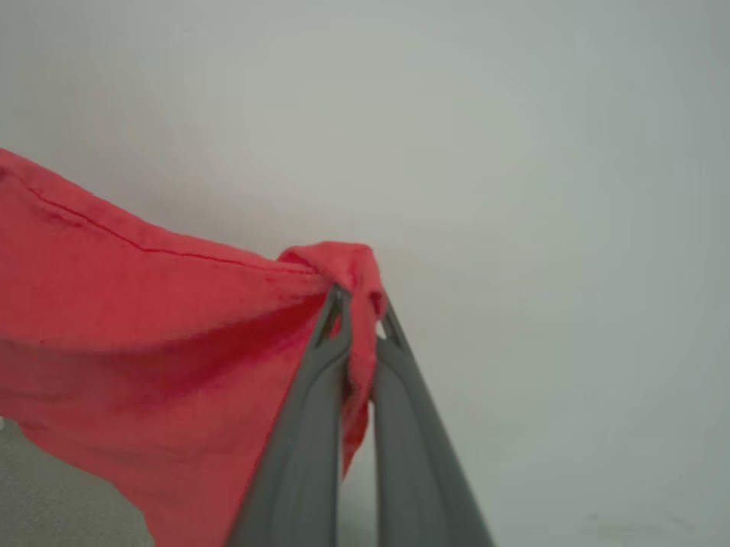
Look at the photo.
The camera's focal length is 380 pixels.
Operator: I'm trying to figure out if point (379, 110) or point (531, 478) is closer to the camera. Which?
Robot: point (379, 110)
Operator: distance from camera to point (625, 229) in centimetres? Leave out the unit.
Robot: 27.3
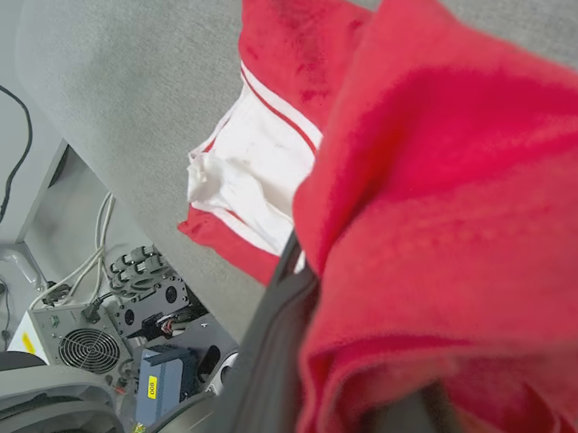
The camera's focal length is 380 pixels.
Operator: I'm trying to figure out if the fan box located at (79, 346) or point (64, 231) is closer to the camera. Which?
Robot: fan box located at (79, 346)
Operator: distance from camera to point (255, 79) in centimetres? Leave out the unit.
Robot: 20.5
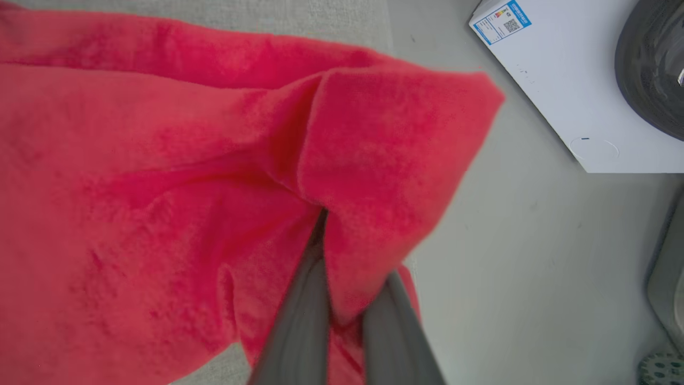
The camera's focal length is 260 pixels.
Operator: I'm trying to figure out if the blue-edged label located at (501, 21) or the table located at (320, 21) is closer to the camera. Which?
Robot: table
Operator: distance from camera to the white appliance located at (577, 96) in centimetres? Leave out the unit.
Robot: 61.6
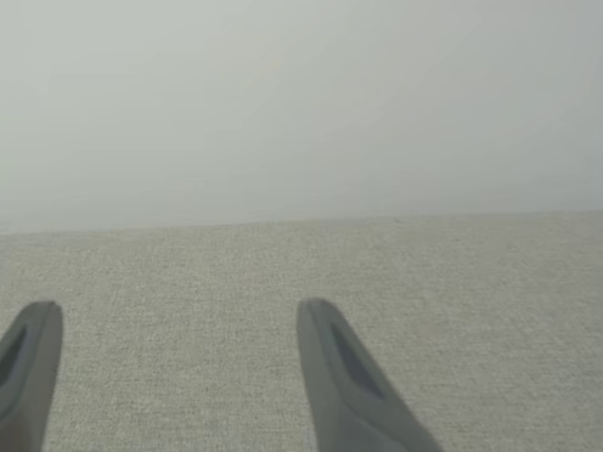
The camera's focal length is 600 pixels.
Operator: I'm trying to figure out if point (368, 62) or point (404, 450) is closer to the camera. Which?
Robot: point (404, 450)
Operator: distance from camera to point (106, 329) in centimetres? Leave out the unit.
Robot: 31.9
